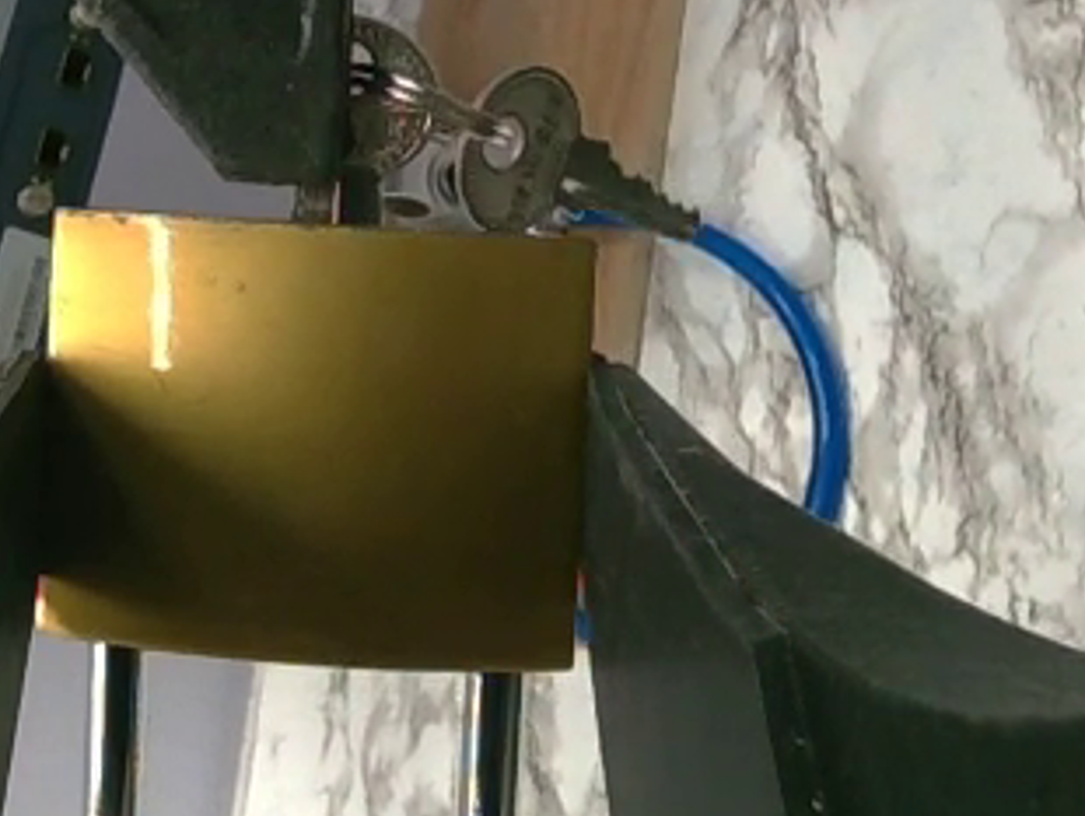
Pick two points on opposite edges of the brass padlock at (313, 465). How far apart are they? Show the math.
Actual size ≈ 4.4 cm
Opposite edges: (302, 658), (327, 228)
Apparent size = sqrt((327 - 302)^2 + (658 - 228)^2) = 431 px
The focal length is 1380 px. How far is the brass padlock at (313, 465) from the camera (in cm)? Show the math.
Depth = focal length * actual size / apparent size = 1380 * 4.4 / 431 = 14.1 cm
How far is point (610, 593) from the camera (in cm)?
12.1
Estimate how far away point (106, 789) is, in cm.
14.4
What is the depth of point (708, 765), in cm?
8.8
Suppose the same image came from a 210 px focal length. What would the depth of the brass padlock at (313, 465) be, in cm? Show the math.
Depth = focal length * actual size / apparent size = 210 * 4.4 / 431 = 2.1 cm
